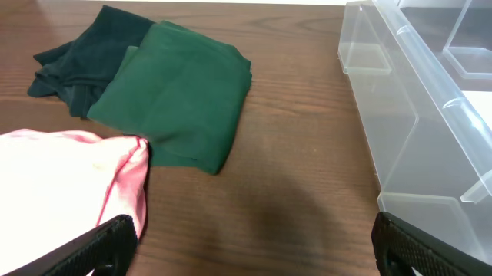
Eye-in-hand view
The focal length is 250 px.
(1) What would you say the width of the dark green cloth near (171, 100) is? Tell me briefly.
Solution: The dark green cloth near (171, 100) has a width of 0.124 m.
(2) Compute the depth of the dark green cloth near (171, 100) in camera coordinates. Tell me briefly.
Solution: The z-distance from the camera to the dark green cloth near (171, 100) is 0.238 m.
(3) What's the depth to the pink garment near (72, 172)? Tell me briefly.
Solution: The estimated depth of the pink garment near (72, 172) from the camera is 0.201 m.
